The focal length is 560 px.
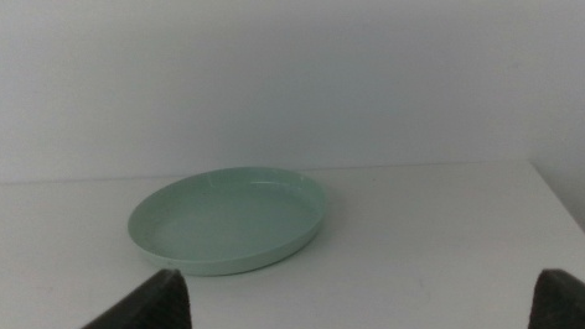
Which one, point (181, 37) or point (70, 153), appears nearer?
point (181, 37)

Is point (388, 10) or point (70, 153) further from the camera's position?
point (70, 153)

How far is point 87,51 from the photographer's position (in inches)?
24.35

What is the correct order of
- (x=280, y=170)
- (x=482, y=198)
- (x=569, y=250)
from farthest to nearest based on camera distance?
(x=280, y=170) → (x=482, y=198) → (x=569, y=250)

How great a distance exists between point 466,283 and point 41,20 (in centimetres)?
49.9

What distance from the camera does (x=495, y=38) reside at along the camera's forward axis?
58.9 centimetres

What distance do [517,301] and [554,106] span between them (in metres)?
0.290

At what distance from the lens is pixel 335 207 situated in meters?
0.562

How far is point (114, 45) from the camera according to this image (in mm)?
613

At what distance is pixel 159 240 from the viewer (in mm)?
526

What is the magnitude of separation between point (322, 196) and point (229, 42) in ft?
0.643

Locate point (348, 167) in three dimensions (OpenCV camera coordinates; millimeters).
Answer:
(66, 4, 656)

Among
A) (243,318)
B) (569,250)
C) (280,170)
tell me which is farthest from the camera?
(280,170)

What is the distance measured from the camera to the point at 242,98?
632 mm

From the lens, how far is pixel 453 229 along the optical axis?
515 millimetres

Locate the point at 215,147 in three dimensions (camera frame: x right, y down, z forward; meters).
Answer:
(-0.090, -0.019, 0.659)

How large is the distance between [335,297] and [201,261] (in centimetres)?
11.3

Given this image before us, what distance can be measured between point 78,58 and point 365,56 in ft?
1.013

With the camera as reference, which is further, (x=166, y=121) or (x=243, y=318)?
(x=166, y=121)

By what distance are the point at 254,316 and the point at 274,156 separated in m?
0.272

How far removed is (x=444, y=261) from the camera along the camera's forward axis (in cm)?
46.8

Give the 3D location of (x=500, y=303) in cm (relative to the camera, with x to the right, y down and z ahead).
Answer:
(15.6, 10.5, 41.3)

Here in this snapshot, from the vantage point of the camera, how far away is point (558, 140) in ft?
2.069
